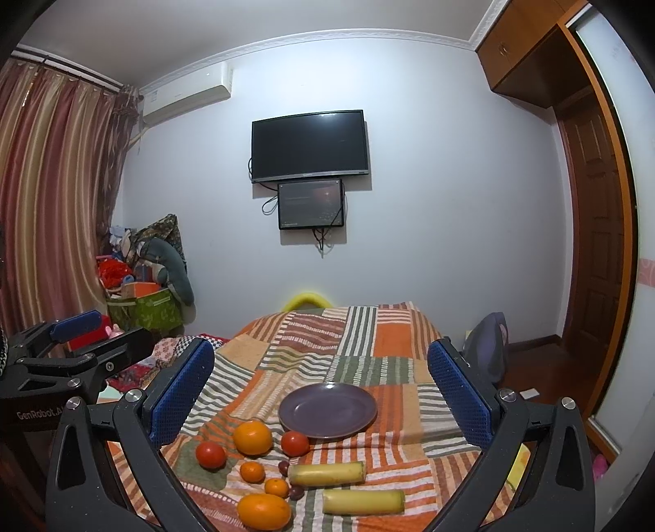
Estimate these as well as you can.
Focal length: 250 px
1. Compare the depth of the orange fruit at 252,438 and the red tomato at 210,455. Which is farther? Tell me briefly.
Farther: the orange fruit
